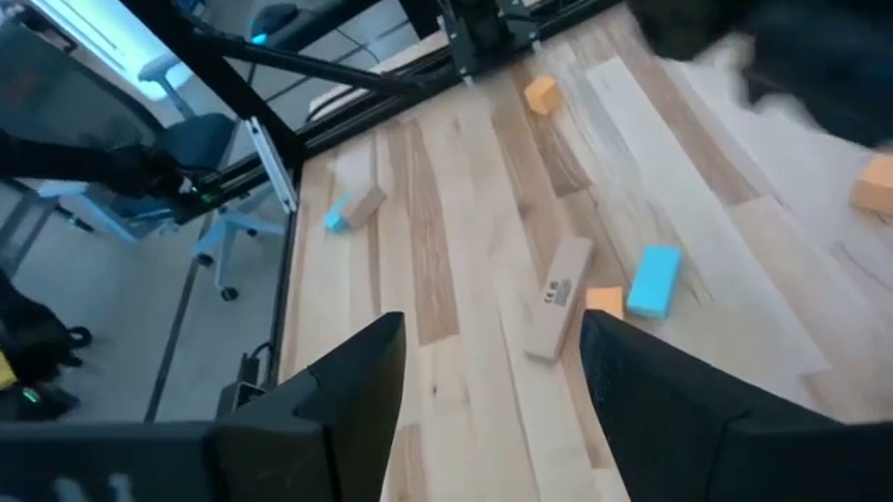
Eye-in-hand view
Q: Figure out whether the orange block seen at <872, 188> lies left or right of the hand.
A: Right.
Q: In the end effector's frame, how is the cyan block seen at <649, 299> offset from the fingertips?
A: Right by 15.1 cm / down by 10.7 cm / forward by 23.7 cm.
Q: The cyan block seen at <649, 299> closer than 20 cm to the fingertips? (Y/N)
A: N.
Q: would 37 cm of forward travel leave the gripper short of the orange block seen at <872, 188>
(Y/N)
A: N.
